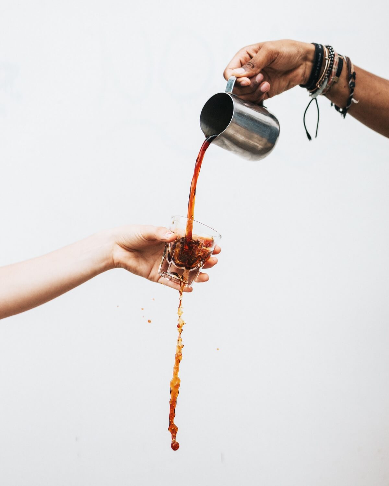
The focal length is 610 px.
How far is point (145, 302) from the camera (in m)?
0.990
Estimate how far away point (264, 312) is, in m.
1.013
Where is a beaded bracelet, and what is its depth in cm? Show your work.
Position in the image: (350, 86)
Edge pixels: (344, 117), (349, 58)
Span in the image = √((349 − 344)² + (117 − 58)²) = 59 px
Actual span ≈ 8.2 cm
Depth = focal length × actual span ÷ span in the image = 610 × 8.2 ÷ 59 = 84.8 cm
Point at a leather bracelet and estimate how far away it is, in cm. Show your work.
Position in the image: (315, 67)
Edge pixels: (309, 90), (321, 44)
Span in the image = √((321 − 309)² + (90 − 44)²) = 48 px
Actual span ≈ 6.5 cm
Depth = focal length × actual span ÷ span in the image = 610 × 6.5 ÷ 48 = 82.6 cm
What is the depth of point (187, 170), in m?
0.981
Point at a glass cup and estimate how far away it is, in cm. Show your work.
Position in the image: (187, 250)
Edge pixels: (172, 280), (201, 222)
Span in the image = √((201 − 172)² + (280 − 222)²) = 65 px
Actual span ≈ 8.1 cm
Depth = focal length × actual span ÷ span in the image = 610 × 8.1 ÷ 65 = 76.0 cm
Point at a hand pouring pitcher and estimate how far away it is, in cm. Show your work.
Position in the image: (240, 124)
Edge pixels: (206, 103), (274, 146)
Span in the image = √((274 − 206)² + (146 − 103)²) = 80 px
Actual span ≈ 10.1 cm
Depth = focal length × actual span ÷ span in the image = 610 × 10.1 ÷ 80 = 77.0 cm
